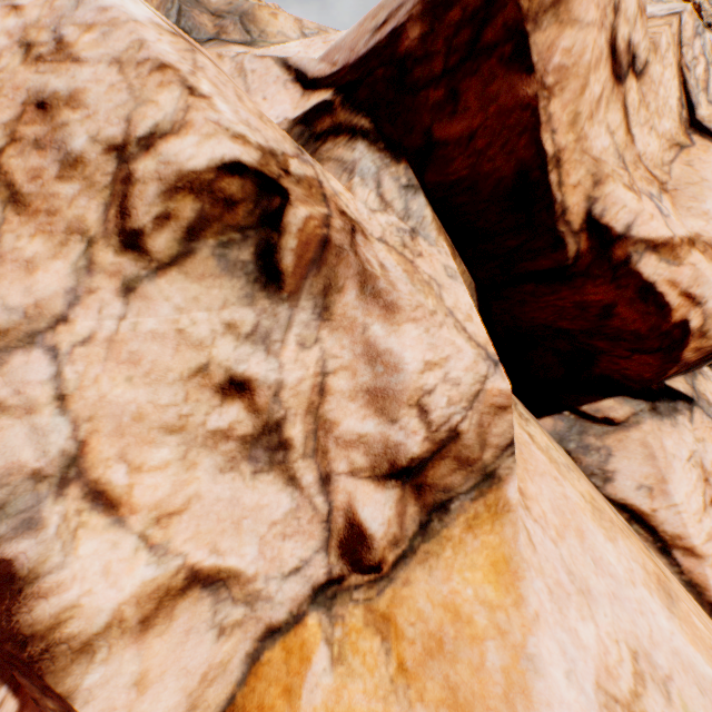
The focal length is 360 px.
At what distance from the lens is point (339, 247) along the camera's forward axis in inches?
172

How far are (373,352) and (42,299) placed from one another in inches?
147

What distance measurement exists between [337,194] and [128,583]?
212 inches

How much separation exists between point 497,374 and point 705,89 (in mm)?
9341

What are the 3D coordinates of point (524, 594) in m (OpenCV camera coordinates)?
(2.04, 2.89, 4.30)

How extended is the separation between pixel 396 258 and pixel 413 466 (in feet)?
9.60

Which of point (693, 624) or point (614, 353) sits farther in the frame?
point (614, 353)

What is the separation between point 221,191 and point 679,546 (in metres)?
10.4

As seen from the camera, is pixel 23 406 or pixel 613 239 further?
pixel 613 239

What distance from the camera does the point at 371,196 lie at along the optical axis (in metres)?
5.63

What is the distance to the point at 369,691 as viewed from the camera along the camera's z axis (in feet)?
13.0

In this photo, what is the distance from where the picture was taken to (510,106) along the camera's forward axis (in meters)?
5.11

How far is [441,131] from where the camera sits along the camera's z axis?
5.61m

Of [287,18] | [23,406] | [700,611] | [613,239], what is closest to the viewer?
[23,406]

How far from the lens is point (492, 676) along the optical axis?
380 centimetres

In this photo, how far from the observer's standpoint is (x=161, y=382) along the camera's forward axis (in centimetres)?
412

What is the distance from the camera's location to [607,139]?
616 centimetres

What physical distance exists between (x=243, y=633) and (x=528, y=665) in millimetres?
3324

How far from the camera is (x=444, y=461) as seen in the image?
192 inches

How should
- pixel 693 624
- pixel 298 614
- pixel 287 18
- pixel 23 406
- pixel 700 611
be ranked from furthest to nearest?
pixel 287 18 > pixel 700 611 > pixel 693 624 > pixel 298 614 > pixel 23 406

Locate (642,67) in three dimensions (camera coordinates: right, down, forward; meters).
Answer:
(5.23, -5.27, 6.50)

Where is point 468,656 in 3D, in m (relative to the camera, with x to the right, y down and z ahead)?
(1.27, 3.37, 3.99)
